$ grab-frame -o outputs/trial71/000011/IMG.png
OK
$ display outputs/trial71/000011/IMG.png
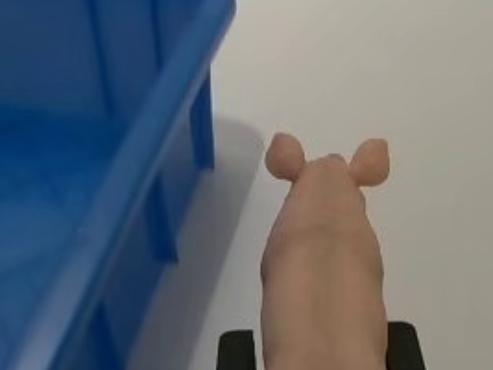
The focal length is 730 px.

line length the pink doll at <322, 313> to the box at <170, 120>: 7.5 cm
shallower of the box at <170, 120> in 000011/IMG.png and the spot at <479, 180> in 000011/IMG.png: the box at <170, 120> in 000011/IMG.png
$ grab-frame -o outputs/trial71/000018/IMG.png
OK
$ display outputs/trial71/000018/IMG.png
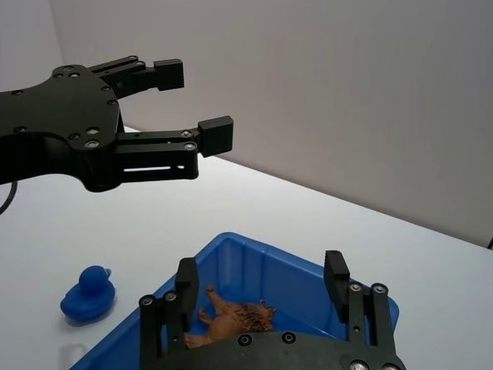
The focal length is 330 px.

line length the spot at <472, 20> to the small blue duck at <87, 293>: 50.4 cm
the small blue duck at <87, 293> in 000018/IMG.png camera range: 32.8 cm
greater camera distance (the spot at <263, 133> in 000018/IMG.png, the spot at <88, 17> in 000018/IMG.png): the spot at <88, 17> in 000018/IMG.png
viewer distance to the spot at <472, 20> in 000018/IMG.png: 35.5 cm
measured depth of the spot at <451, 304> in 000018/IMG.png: 35.3 cm
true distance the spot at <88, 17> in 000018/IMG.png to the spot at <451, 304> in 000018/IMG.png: 83.7 cm
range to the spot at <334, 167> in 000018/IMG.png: 52.5 cm
